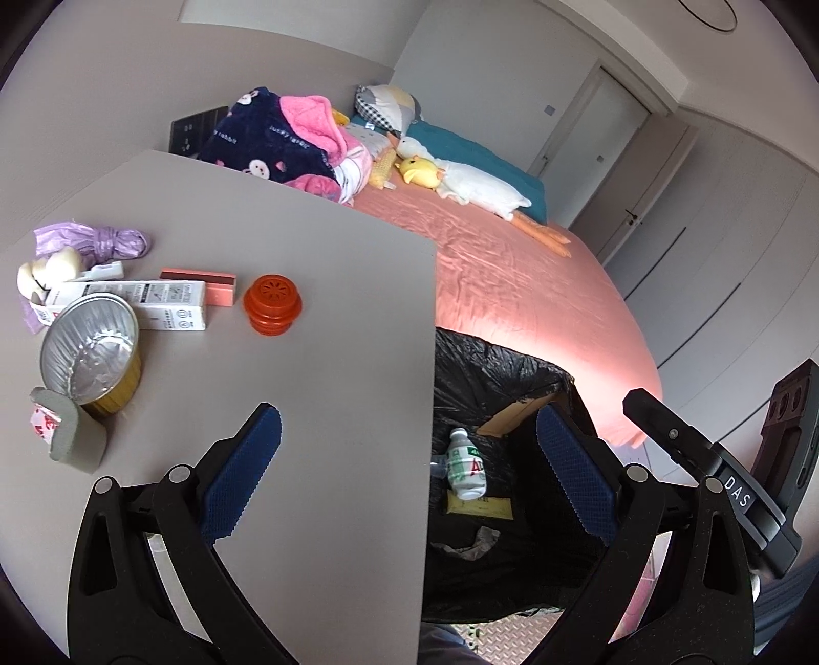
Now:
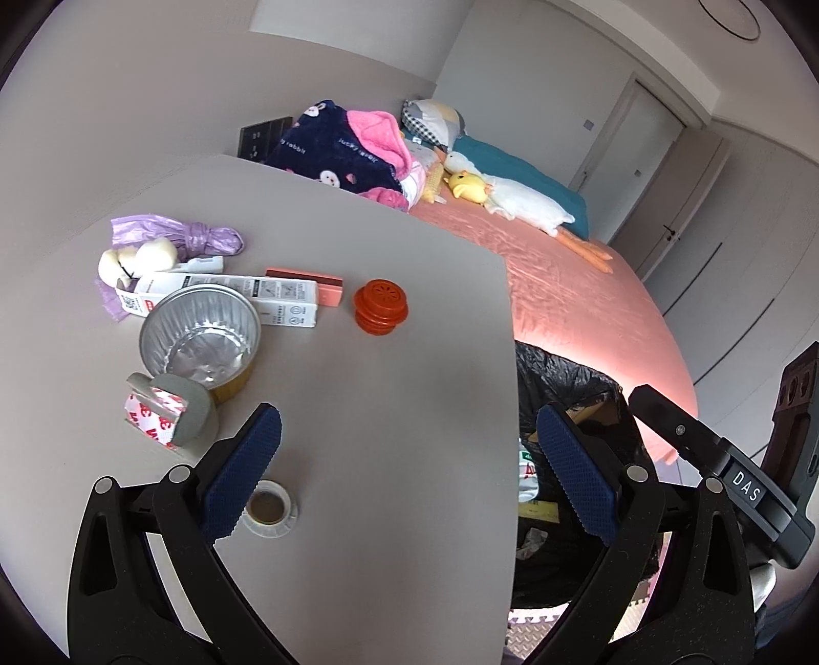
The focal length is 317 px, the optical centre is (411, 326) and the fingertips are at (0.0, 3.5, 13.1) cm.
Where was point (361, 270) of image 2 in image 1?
[268, 265]
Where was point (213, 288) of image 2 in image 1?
[103, 297]
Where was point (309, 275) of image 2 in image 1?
[202, 274]
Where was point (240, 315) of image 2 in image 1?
[128, 323]
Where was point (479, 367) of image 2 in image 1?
[383, 361]
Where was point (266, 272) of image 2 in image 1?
[161, 275]
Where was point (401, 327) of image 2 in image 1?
[296, 324]
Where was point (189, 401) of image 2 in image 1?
[61, 416]
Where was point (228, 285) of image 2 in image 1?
[119, 292]
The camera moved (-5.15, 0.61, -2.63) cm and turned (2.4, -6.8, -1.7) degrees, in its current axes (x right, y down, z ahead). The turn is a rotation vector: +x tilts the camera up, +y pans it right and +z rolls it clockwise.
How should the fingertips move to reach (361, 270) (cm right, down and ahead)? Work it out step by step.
In image 1: (268, 265)
Lens distortion: too large to triangulate
Depth by eye ≈ 30.8 cm
Right of the camera = (x - centre x) * depth / focal length = (361 - 411) * 30.8 / 317 = -4.9 cm
Down from the camera = (y - centre y) * depth / focal length = (270 - 326) * 30.8 / 317 = -5.4 cm
From the fingertips = (right, down, depth) - fingertips = (-4.9, -5.4, 30.8) - (0.0, 3.5, 13.1) = (-4.9, -8.9, 17.7) cm
Is that point where the fingertips would close? no
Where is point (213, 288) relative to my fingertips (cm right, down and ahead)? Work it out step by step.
In image 1: (103, 297)
Lens distortion: too large to triangulate
Depth by eye ≈ 18.4 cm
Right of the camera ≈ -13.5 cm
Down from the camera ≈ -2.5 cm
From the fingertips = (right, down, depth) - fingertips = (-13.5, -2.5, 18.4) - (0.0, 3.5, 13.1) = (-13.5, -6.0, 5.3) cm
Is that point where the fingertips would close? no
